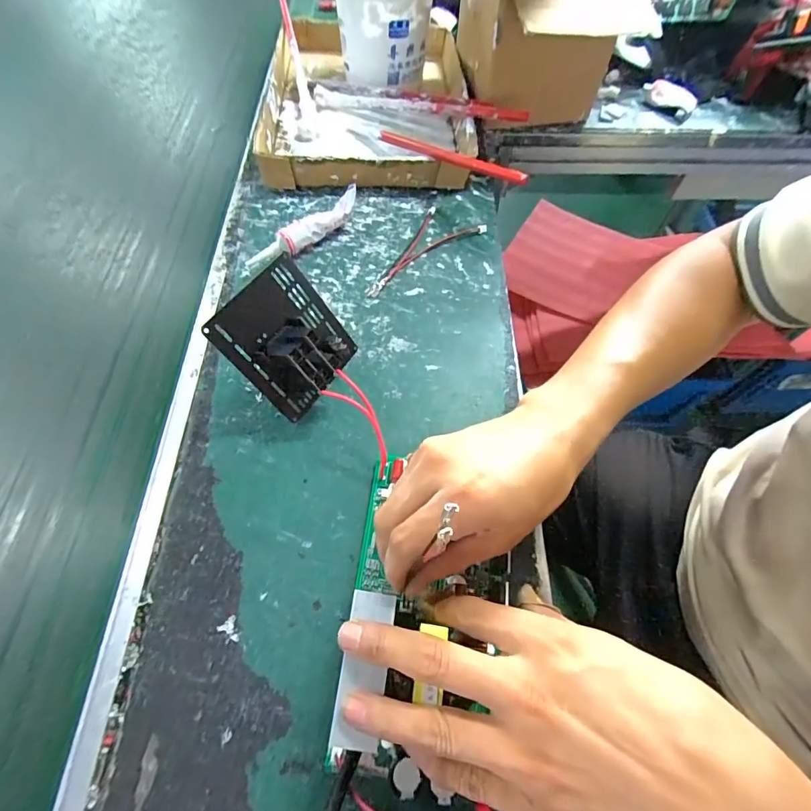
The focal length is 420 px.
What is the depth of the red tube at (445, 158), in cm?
43.5
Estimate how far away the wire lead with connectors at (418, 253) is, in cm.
43.0
